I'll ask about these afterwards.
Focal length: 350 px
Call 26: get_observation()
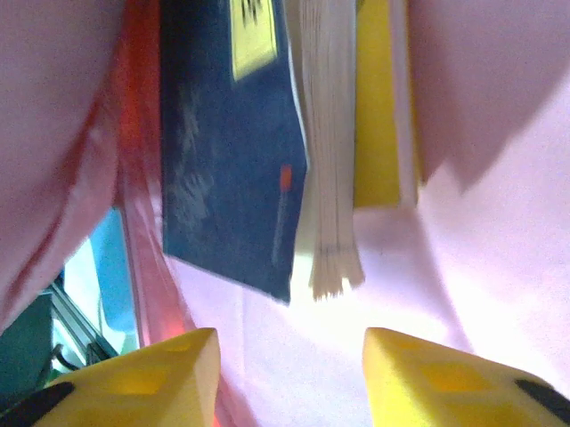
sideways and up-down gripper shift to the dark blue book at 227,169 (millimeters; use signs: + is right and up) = (-25, 29)
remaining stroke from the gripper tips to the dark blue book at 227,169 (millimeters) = 62
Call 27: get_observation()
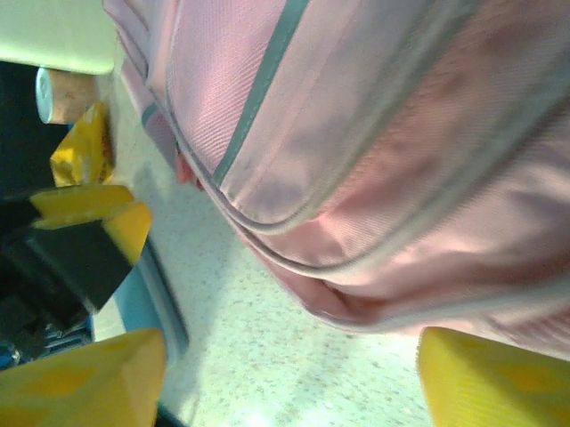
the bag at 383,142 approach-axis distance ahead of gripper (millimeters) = 57
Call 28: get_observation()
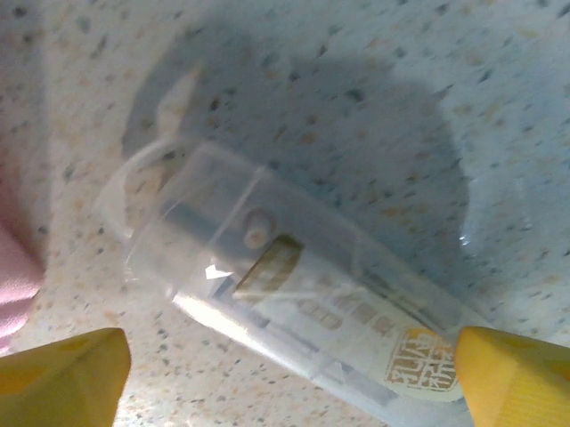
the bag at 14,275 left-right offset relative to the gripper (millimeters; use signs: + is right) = -84
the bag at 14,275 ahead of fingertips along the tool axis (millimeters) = 17
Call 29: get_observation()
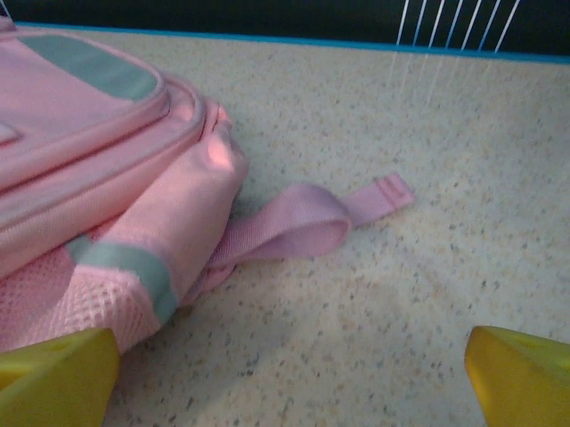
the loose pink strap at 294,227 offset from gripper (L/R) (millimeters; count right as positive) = 2
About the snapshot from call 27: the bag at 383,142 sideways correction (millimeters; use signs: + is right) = 33
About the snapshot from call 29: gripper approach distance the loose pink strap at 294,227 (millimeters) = 79
